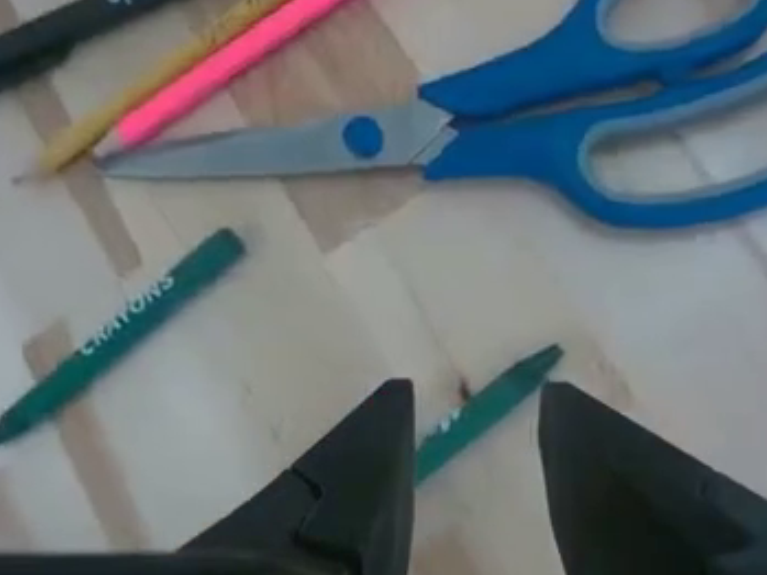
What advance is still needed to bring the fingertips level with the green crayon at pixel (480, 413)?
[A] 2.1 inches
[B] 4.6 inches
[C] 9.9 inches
[A]

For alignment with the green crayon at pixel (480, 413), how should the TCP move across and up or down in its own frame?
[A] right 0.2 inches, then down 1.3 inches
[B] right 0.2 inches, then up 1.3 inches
[A]

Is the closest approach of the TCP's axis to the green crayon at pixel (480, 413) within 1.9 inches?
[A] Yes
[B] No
[A]

